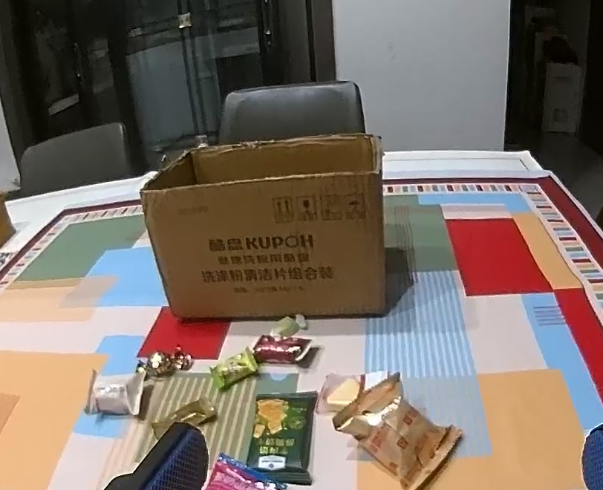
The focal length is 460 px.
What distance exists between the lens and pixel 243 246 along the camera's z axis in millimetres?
436

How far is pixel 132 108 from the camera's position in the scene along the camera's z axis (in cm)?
183.9

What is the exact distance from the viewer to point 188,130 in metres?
1.85

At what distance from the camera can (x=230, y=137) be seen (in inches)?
46.41

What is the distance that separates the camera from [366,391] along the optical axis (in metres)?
0.33

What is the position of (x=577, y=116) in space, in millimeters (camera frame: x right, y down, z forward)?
(2157, -1106, 3113)

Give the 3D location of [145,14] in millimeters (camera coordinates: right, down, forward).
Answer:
(-670, -927, 1618)

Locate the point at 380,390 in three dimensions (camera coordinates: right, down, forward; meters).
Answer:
(0.058, 0.109, 0.329)

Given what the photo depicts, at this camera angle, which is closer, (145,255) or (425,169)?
(145,255)

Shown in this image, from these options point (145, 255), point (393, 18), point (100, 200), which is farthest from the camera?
point (393, 18)

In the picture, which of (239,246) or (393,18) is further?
(393,18)

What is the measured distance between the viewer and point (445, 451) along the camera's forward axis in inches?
11.72

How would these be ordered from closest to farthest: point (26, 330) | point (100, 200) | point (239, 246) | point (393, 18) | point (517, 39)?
point (239, 246) → point (26, 330) → point (100, 200) → point (393, 18) → point (517, 39)

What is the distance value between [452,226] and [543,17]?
360.3 cm

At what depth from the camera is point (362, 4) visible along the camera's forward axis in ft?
4.50

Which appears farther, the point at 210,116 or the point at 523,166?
the point at 210,116

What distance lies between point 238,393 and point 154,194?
0.655 ft

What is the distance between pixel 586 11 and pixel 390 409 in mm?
3715

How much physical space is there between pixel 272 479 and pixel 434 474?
0.12 m

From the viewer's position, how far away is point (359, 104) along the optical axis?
1104 mm

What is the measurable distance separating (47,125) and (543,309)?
238.8cm

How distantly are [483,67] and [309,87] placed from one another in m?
0.68

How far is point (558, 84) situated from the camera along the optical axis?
3.05 metres
